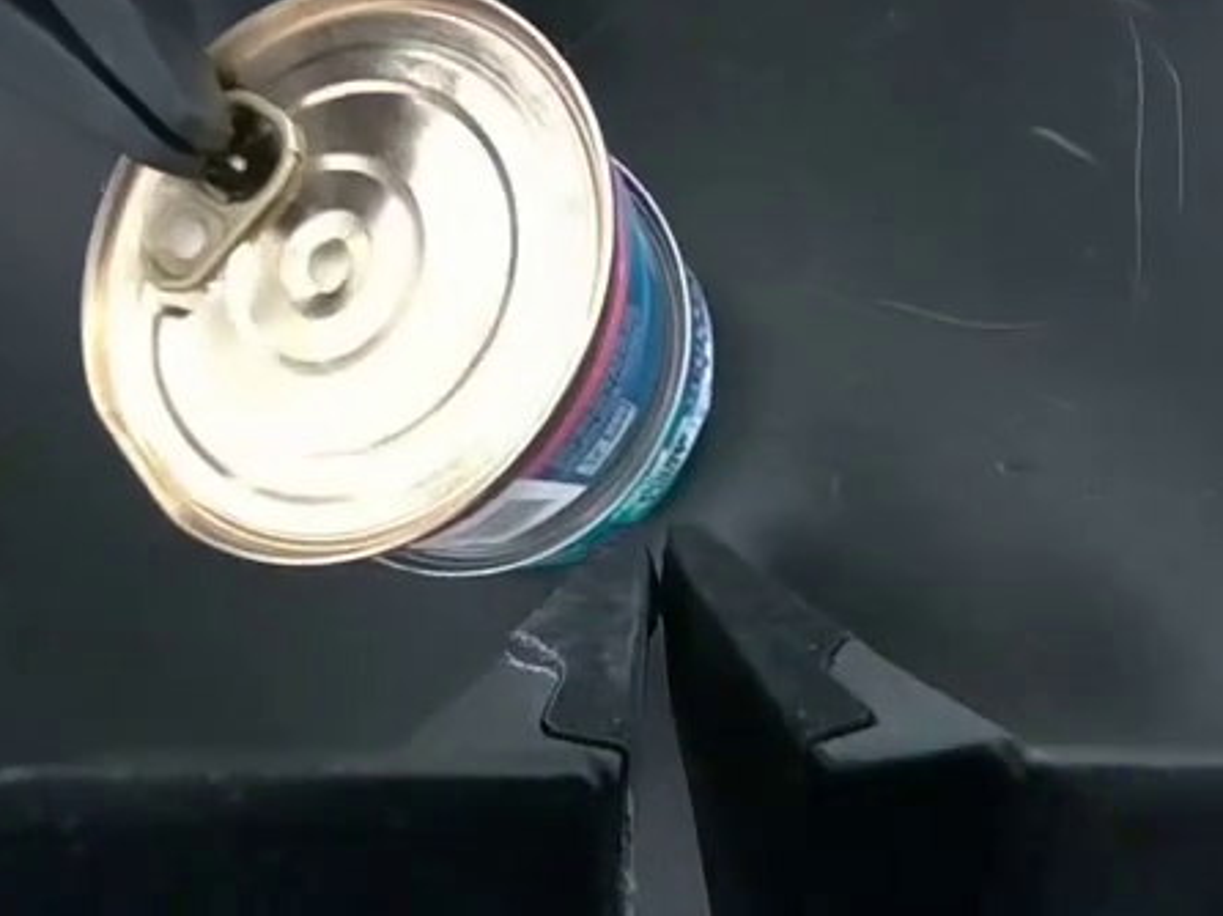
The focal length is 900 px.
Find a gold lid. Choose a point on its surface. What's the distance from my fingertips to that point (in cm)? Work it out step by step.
Where the fingertips would meet: pixel (668, 575), depth ≈ 10.9 cm
Gold lid: pixel (327, 385), depth ≈ 12.4 cm
Ahead = object depth - fingertip depth = 12.4 - 10.9 = 1.5 cm
Right of the fingertips ≈ -4.6 cm
Down from the fingertips ≈ -2.4 cm
Total distance = √(ahead² + right² + down²) = √(1.5² + (-4.6)² + (-2.4)²) = 5.4 cm
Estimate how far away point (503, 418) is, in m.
0.115
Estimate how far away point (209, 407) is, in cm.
12.8
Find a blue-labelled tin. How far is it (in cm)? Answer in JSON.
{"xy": [607, 453], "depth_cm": 13.8}
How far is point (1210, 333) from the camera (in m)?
0.159
